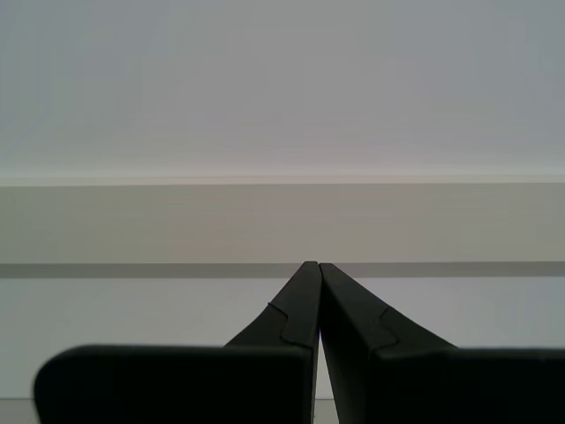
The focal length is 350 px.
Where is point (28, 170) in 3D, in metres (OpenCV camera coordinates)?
(-0.268, -0.041, 0.362)

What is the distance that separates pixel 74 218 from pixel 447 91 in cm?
39.2

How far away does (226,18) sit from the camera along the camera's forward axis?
12.08 inches

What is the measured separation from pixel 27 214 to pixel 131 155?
13.5cm

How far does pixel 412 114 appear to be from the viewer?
32.3 centimetres

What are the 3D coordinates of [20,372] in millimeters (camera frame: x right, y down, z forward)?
(-316, 196, 415)

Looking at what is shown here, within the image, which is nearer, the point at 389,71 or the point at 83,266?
the point at 389,71

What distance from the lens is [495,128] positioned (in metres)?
0.322

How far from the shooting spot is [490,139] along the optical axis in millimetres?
325

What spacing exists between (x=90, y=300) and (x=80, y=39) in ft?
0.897

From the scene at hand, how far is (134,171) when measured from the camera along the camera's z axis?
35.5cm

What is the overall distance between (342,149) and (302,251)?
0.360 ft

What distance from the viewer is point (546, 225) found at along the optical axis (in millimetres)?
332

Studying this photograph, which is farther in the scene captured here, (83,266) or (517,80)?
(83,266)

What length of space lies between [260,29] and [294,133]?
9.7cm

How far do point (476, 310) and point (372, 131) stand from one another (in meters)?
0.214

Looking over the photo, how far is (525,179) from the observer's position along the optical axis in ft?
1.067

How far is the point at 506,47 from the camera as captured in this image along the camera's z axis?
30.2 centimetres

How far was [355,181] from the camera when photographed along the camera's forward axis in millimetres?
335

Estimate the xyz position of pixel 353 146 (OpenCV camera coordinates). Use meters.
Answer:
(0.069, -0.061, 0.334)
